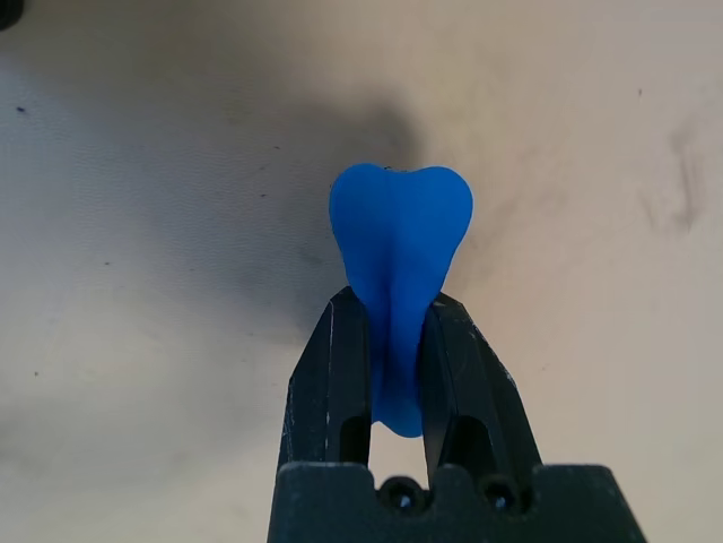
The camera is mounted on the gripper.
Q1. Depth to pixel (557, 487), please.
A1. 6.1 cm

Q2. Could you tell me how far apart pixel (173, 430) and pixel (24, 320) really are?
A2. 5.2 cm

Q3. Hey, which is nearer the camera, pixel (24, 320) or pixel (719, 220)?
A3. pixel (24, 320)

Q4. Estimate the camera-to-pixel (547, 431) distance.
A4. 15.8 cm

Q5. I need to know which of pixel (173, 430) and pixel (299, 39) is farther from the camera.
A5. pixel (173, 430)

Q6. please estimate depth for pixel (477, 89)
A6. 11.8 cm

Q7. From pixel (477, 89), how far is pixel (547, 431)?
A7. 11.8 cm

